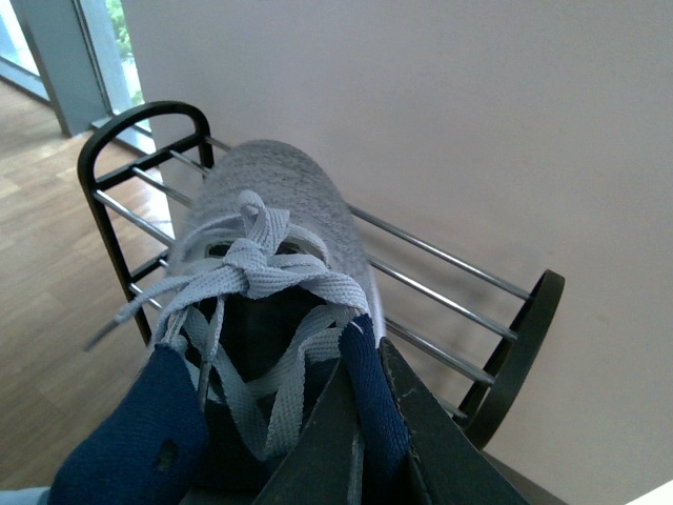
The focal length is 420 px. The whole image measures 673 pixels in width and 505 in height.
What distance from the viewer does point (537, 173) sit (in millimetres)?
390

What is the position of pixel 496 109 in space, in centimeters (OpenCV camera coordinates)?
(14.7, -13.5, 38.1)

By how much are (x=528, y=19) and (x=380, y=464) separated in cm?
37.6

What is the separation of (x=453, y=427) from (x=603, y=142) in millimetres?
370

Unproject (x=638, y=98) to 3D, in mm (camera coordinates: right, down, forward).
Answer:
(235, -124, 323)

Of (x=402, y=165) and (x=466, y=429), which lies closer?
(x=466, y=429)

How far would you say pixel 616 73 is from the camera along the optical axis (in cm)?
32.1

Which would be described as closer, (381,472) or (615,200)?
(381,472)

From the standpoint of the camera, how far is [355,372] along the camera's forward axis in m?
0.079

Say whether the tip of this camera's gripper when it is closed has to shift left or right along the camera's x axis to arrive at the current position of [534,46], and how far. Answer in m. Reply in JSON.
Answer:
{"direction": "right", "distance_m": 0.154}

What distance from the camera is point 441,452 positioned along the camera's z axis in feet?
0.208

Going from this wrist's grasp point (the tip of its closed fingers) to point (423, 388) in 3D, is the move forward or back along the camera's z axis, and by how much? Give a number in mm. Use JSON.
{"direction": "back", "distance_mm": 23}

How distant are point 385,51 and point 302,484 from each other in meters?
0.424

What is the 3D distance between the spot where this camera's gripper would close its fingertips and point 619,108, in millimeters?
349

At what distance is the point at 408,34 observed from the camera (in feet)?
1.272

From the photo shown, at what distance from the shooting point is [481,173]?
41.8cm

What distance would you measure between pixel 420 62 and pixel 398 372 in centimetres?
38.3

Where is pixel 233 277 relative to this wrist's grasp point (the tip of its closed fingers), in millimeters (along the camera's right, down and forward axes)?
(-35, -17, 9)

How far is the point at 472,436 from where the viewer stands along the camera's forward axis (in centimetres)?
25.8

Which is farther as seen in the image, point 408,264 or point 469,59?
point 408,264

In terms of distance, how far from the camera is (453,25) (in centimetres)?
36.3

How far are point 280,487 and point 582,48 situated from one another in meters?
0.386

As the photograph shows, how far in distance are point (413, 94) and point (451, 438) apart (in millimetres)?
402

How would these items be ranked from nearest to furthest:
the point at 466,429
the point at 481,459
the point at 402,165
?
the point at 481,459, the point at 466,429, the point at 402,165

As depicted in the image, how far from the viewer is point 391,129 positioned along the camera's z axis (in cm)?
44.7

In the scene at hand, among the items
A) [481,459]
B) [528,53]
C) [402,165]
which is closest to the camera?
[481,459]

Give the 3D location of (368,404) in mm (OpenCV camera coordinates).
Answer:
(5, 25, 72)
